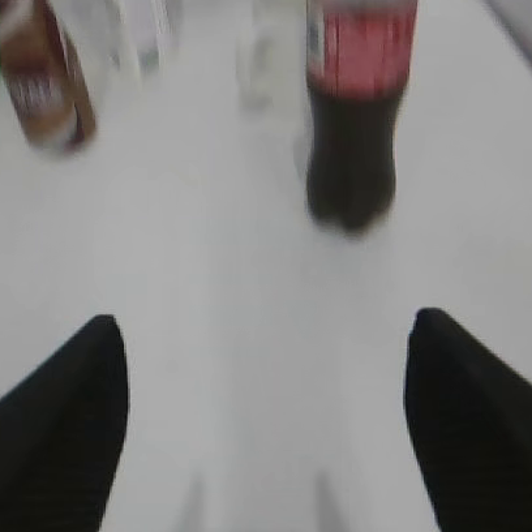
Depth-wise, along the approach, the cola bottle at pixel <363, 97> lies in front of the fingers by 234 millimetres.
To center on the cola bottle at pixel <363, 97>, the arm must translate right.
